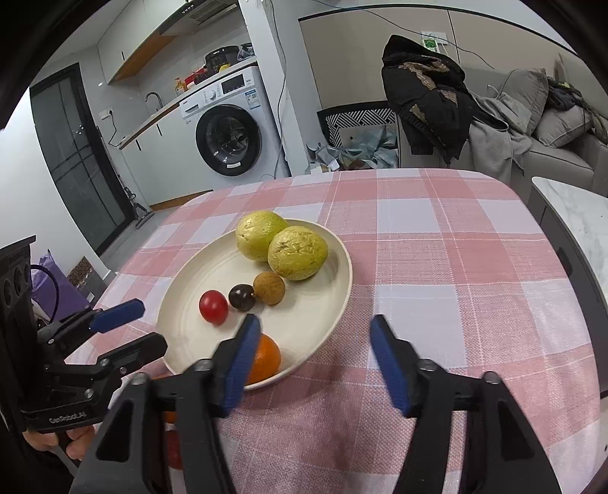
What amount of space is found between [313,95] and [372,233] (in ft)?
5.113

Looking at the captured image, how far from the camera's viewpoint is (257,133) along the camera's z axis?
1.140 metres

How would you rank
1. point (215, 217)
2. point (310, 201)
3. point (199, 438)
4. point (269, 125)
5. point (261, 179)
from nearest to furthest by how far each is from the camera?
1. point (199, 438)
2. point (310, 201)
3. point (215, 217)
4. point (269, 125)
5. point (261, 179)

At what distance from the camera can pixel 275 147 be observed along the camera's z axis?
122.1 cm

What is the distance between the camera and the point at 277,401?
0.142 meters

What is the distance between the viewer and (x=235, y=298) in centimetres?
19.4

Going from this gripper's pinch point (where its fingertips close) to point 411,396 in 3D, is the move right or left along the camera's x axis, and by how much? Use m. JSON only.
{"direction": "right", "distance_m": 0.031}

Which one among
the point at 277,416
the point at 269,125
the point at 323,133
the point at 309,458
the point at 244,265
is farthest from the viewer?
the point at 323,133

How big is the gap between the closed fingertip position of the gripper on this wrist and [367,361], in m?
0.054

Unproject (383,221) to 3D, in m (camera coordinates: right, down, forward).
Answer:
(0.082, -0.049, 0.264)

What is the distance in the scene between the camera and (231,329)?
0.638ft

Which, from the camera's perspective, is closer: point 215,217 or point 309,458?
point 309,458

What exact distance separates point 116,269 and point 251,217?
200.5cm

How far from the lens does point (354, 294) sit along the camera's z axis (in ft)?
0.649

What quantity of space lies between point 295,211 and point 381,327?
0.253 m

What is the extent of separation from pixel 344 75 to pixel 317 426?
1862 millimetres

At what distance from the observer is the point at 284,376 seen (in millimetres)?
133

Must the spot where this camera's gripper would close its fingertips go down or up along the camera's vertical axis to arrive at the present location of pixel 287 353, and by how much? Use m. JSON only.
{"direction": "down", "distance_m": 0.033}

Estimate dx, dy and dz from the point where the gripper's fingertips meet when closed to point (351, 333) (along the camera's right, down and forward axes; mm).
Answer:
(27, 17, 42)

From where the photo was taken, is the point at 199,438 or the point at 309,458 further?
the point at 309,458

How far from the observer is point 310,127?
1.286 meters

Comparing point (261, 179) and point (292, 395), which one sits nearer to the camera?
point (292, 395)

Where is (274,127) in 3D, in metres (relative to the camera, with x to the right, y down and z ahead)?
(-0.227, -0.769, 1.157)

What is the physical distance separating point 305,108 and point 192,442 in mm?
1541

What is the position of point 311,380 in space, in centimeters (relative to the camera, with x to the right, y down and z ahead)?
(-0.2, 8.3, 15.0)

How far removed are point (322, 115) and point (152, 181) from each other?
172.7cm

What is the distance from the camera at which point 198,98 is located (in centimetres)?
104.2
